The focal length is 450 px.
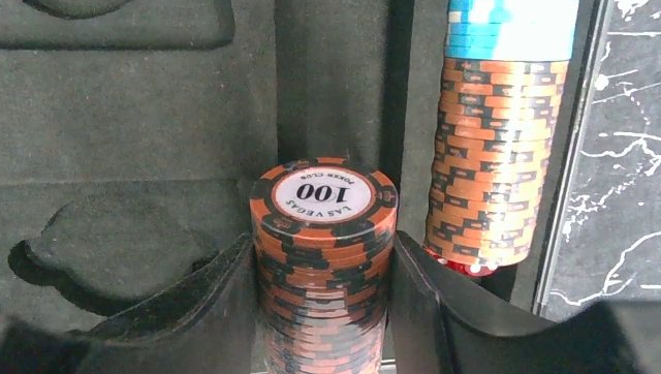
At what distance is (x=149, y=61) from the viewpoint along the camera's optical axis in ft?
0.412

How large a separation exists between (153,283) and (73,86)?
0.082 meters

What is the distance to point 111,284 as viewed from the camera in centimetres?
17.2

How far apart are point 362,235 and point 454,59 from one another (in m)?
0.065

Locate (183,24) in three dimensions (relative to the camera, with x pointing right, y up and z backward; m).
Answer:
(-0.044, 0.049, -0.133)

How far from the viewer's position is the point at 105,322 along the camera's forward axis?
0.072 metres

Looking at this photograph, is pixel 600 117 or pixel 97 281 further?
pixel 600 117

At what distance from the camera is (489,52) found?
12.7cm

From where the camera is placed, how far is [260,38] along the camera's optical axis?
0.128 metres

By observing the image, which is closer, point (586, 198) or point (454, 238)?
point (454, 238)

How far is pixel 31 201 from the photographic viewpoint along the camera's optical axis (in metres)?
0.147

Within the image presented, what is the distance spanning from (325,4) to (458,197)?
0.077m

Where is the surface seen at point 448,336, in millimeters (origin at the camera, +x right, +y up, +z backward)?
(19, -24, -73)

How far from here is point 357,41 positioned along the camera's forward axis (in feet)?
0.501

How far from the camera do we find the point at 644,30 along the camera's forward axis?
0.200 metres

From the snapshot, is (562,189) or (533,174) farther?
(562,189)

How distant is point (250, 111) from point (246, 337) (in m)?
0.065

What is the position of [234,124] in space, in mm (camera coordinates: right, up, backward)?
(-29, 19, -136)

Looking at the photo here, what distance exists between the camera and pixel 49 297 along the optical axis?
0.162 metres

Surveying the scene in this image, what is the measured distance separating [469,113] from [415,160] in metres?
0.023

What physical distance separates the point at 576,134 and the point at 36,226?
18.9 centimetres

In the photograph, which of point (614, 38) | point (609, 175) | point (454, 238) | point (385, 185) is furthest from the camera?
point (609, 175)

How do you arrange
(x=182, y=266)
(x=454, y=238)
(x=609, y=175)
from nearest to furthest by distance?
1. (x=454, y=238)
2. (x=182, y=266)
3. (x=609, y=175)
